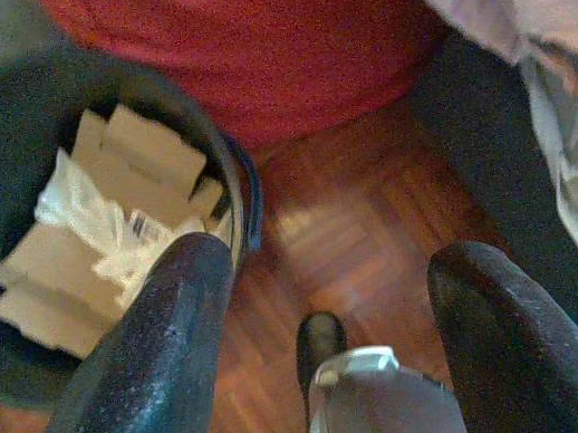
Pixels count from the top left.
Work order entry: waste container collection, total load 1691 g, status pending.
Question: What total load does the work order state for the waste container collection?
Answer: The work order states a total load of 1691 g.

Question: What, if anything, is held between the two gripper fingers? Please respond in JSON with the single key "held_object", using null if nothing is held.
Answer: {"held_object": null}

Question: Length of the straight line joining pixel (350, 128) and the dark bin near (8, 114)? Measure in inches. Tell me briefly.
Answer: I'd say 16.3in.

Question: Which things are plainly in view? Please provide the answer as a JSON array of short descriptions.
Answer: ["dark round container", "brown cardboard", "crumpled whitish plastic", "red fabric", "wooden floor", "two dark gripper fingers"]

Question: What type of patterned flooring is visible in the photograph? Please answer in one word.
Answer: Parquet

